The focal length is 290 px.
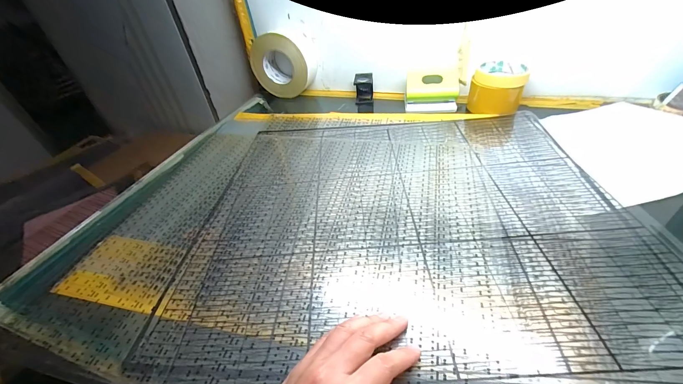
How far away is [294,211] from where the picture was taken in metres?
0.395

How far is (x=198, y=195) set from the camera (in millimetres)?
448

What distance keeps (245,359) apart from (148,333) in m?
0.107

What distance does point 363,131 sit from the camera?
55.0 cm

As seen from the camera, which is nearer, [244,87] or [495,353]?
[495,353]

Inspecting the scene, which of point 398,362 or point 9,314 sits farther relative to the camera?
point 9,314

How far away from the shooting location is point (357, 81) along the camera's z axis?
64.3 centimetres

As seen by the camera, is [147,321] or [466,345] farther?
[147,321]

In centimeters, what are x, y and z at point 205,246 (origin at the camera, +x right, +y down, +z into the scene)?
(-16.9, 6.7, 36.3)

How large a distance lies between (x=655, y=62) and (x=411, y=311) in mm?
635

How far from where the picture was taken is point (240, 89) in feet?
3.324

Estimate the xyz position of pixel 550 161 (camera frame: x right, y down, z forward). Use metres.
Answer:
(0.305, -0.044, 0.426)

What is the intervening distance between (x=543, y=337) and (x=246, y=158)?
0.471 metres

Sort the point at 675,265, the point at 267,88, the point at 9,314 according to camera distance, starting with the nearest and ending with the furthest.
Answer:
the point at 675,265 < the point at 9,314 < the point at 267,88

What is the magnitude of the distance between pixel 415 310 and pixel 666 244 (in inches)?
10.91

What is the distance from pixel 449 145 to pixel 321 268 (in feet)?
0.998

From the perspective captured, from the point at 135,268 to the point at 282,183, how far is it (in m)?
0.211

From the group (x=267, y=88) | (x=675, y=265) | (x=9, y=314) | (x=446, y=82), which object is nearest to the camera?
(x=675, y=265)

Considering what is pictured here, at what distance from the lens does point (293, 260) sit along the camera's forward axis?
331mm

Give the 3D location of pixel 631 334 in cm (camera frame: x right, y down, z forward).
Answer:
(24.0, 11.8, 24.1)

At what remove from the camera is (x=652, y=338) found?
0.777 ft

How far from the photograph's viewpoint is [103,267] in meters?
0.356

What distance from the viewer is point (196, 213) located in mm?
416
